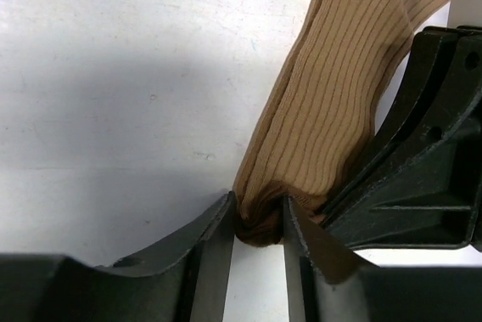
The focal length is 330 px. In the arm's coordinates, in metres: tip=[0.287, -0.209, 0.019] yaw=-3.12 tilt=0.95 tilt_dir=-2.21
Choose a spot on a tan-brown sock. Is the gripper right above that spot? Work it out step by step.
Tan-brown sock: pixel (370, 2)
Going straight down, the gripper lands at: (245, 197)
Gap right in the picture: about 0.077 m
Gap up in the picture: about 0.098 m
Picture right, in the arm's axes = (cos(yaw), sin(yaw)) = (cos(-3.12), sin(-3.12)) = (-1.000, -0.022)
Picture up, in the arm's axes = (-sin(yaw), cos(yaw)) = (0.022, -1.000)
Move = gap right * picture right + gap up * picture up = 0.077 * (-1.000, -0.022) + 0.098 * (0.022, -1.000) = (-0.075, -0.100) m
Target = tip + move = (0.287, -0.209) + (-0.075, -0.100) = (0.212, -0.309) m
Length of the move = sqrt((-0.075)^2 + (-0.100)^2) = 0.125 m
Lined up (within 0.02 m)? 0.125 >= 0.02, so no
